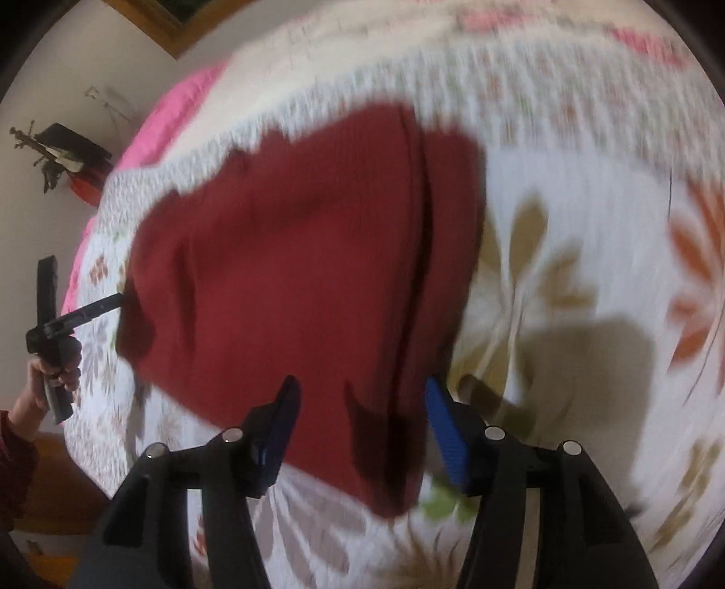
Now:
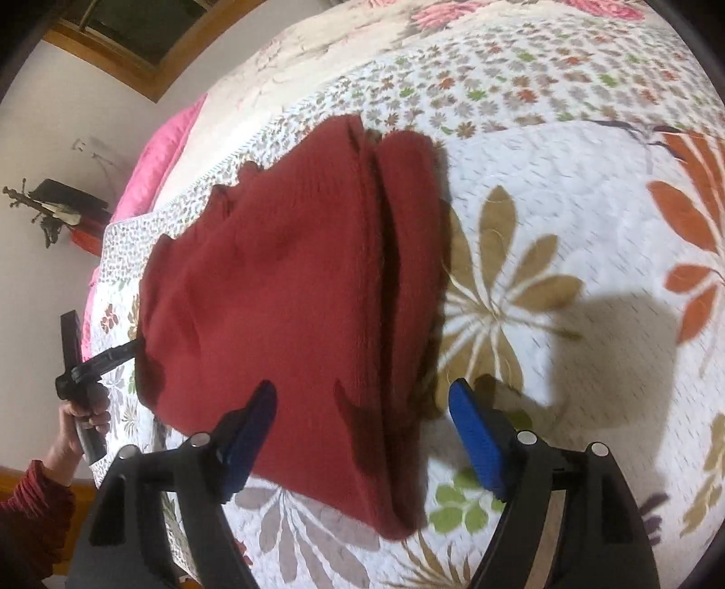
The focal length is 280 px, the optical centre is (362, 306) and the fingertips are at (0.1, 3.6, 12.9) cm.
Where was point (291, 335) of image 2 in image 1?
[305, 311]
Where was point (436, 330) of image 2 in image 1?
[455, 324]
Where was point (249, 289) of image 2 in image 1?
[264, 258]
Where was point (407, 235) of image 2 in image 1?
[443, 229]
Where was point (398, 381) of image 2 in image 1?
[416, 369]
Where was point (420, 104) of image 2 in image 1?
[466, 105]
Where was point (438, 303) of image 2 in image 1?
[462, 299]
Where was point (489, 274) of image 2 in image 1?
[514, 278]
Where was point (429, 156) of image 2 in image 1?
[473, 156]
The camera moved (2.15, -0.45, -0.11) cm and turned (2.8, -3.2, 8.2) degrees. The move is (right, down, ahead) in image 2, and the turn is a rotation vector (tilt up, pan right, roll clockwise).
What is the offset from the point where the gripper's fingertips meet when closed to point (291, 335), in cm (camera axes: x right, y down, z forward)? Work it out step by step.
In image 1: (305, 311)
Lens distortion: small
With the camera's turn undone = (305, 311) rotated by (-2.8, 3.2, -8.2) degrees = (323, 331)
Shift in x = 323 − 291 = 32 px
Pixels from centre = 323 − 362 = -39 px
Depth = (focal length × move right − pixels from centre × move ahead) / shift = (280 × 2.15 − (-39) × (-0.11)) / 32 = (602 − 4.29) / 32 = 597.71 / 32 = 18.7 cm
Right of the camera ≈ -4.9 cm
Down from the camera ≈ 2.0 cm
Offset = (right, down, depth) − fingertips = (-4.9, 2.0, 18.7) − (0.1, 3.6, 12.9) = (-5.0, -1.6, 5.8) cm
Would closing now pinch that exact spot? no
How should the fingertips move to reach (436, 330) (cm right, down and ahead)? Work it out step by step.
In image 1: (455, 324)
Lens distortion: small
With the camera's turn undone = (455, 324) rotated by (-2.8, 3.2, -8.2) degrees = (476, 323)
Shift in x = 476 − 436 = 40 px
Pixels from centre = 476 − 362 = 114 px
Depth = (focal length × move right − pixels from centre × move ahead) / shift = (280 × 2.15 − 114 × (-0.11)) / 40 = (602 − (-12.54)) / 40 = 614.54 / 40 = 15.4 cm
Right of the camera = (x − centre x) × depth / focal length = (436 − 362) × 15.4 / 280 = 4.1 cm
Down from the camera = (y − centre y) × depth / focal length = (330 − 306) × 15.4 / 280 = 1.3 cm
Offset = (right, down, depth) − fingertips = (4.1, 1.3, 15.4) − (0.1, 3.6, 12.9) = (4.0, -2.3, 2.5) cm
Would closing now pinch that exact spot? no
